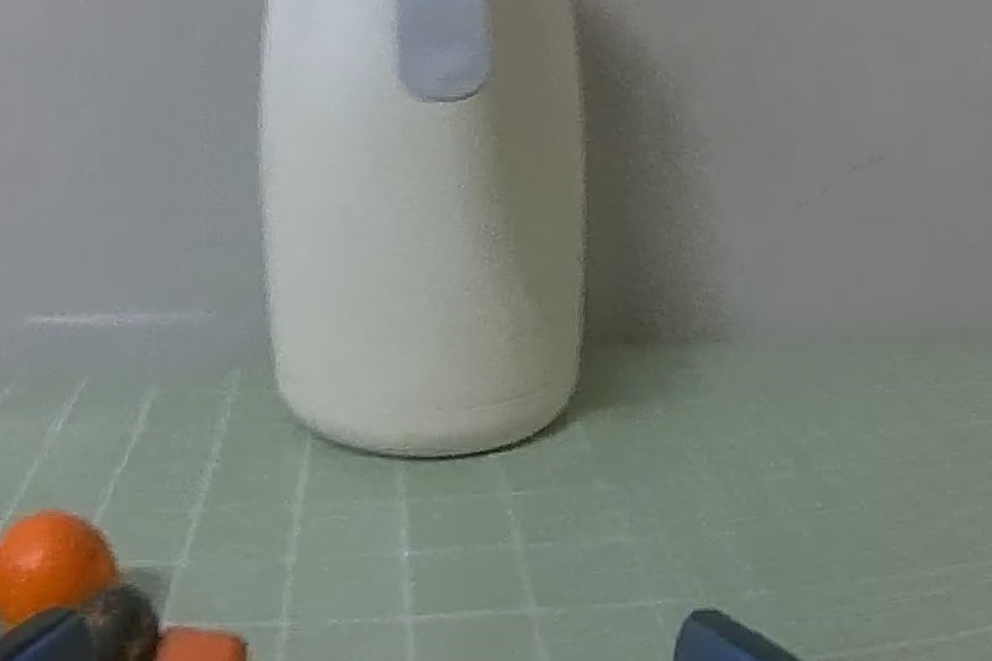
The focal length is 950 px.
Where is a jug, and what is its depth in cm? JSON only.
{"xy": [421, 70], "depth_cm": 25.8}
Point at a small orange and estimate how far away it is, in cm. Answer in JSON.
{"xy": [48, 561], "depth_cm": 24.7}
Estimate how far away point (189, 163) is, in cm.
44.9
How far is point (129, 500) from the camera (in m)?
0.339
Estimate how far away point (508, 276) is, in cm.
33.6
